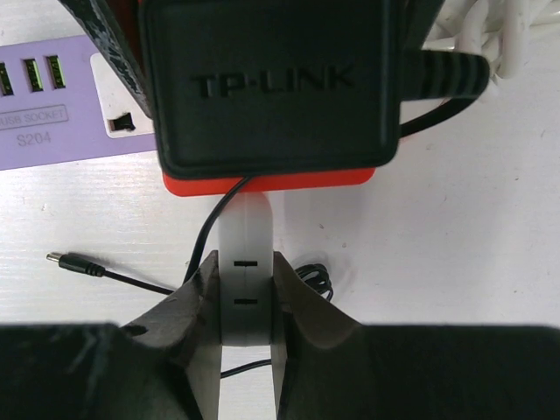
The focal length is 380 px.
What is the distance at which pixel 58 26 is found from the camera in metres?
0.171

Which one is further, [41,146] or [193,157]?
[41,146]

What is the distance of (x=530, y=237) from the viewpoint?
21.0 centimetres

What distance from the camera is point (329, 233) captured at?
0.674 feet

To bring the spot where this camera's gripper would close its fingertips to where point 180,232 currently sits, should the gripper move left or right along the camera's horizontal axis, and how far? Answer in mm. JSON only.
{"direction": "left", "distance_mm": 42}

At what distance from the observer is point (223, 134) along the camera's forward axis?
0.060m

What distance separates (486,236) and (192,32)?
0.200 meters

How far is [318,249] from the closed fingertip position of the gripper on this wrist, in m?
0.068

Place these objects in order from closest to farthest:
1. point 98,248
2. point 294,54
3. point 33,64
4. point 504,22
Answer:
1. point 294,54
2. point 33,64
3. point 504,22
4. point 98,248

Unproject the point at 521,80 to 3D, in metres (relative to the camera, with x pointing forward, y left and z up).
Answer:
(0.185, -0.113, 0.060)

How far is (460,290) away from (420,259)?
0.101 ft

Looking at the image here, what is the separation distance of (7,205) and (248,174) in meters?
0.197

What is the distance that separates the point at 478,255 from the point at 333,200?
8.5 cm

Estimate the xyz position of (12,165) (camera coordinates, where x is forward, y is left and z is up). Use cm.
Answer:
(15.2, 11.4, 1.9)

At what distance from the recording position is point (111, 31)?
0.274ft

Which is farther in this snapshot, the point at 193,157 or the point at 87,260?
the point at 87,260

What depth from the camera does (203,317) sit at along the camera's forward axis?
0.084m

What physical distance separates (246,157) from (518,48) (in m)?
0.176

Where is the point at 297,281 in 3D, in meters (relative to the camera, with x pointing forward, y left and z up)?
(0.107, -0.005, -0.020)

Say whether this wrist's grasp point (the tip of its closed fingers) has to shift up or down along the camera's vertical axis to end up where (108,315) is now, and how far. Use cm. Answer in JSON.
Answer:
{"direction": "down", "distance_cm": 4.4}

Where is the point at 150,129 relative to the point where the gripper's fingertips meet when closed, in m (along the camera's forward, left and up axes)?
(0.004, 0.041, 0.052)

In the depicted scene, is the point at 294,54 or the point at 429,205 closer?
the point at 294,54

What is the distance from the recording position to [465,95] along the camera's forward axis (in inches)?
2.91

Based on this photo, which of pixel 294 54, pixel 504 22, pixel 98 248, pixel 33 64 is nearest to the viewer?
pixel 294 54

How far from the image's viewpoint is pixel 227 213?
117 mm

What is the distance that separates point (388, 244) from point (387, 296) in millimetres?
32

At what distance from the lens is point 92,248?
0.205 m
